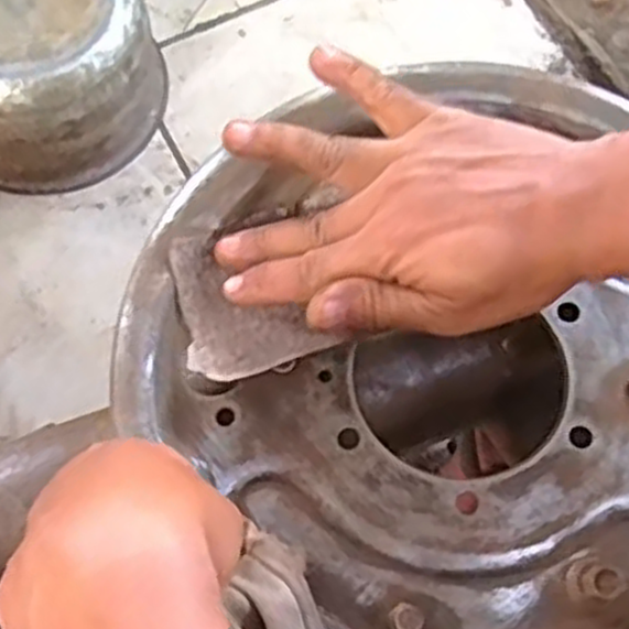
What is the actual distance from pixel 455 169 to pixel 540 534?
156mm

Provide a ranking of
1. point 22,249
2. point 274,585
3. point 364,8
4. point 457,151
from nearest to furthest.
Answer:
point 274,585
point 457,151
point 22,249
point 364,8

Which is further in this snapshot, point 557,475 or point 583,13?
point 583,13

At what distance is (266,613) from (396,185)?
0.592 feet

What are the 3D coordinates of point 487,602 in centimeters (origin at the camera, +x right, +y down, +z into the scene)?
(7.3, 12.1, 36.7)

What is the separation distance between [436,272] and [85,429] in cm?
17.5

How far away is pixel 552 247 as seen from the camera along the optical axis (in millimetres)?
349

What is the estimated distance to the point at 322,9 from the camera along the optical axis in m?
0.917

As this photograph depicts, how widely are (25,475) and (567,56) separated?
727mm

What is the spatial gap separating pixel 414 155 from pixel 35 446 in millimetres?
214

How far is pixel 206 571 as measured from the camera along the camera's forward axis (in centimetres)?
23.3

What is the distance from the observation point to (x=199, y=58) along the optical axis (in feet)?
2.913

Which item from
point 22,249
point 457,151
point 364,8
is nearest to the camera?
point 457,151

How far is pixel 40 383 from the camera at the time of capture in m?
0.746

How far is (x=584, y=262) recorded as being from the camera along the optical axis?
1.146 feet

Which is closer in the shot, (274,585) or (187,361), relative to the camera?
(274,585)

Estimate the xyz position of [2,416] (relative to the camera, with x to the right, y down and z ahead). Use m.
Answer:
(-0.269, 0.088, 0.728)

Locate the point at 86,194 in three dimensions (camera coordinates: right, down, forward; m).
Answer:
(-0.216, -0.113, 0.821)

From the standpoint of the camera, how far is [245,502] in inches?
14.80

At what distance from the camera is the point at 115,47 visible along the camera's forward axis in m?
0.748

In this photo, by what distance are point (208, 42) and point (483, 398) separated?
0.585 meters

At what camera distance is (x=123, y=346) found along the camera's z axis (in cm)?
38.1

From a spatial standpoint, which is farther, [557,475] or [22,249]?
[22,249]
